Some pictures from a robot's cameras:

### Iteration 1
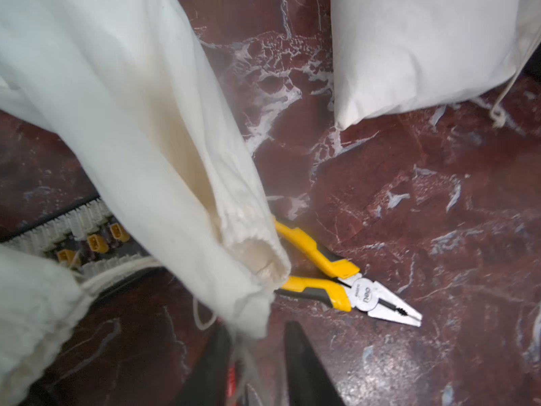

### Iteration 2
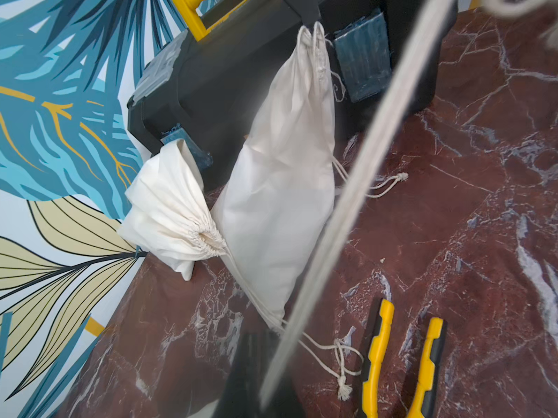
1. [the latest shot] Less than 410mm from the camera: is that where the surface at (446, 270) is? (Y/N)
Y
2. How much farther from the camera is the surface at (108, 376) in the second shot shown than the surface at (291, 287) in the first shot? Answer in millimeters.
196mm
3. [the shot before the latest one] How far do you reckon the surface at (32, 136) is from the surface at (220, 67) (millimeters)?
174mm
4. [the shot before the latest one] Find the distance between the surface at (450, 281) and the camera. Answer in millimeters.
203mm
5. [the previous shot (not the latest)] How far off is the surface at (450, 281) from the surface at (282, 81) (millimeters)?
230mm
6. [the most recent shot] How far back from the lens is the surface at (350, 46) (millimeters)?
242mm
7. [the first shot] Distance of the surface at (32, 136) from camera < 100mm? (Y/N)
N
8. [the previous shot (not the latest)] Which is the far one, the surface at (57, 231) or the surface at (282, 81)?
the surface at (282, 81)
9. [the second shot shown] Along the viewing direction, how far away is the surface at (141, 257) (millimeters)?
461mm
